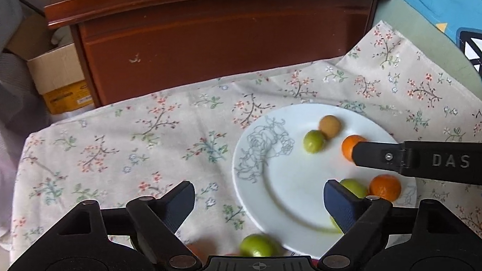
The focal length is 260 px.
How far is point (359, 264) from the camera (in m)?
0.060
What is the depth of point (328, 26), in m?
0.381
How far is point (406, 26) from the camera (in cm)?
36.2
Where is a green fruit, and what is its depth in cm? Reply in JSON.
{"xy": [313, 141], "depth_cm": 29.4}
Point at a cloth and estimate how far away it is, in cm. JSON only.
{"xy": [123, 151], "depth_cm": 28.1}
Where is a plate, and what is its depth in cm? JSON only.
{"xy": [280, 181], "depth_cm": 26.7}
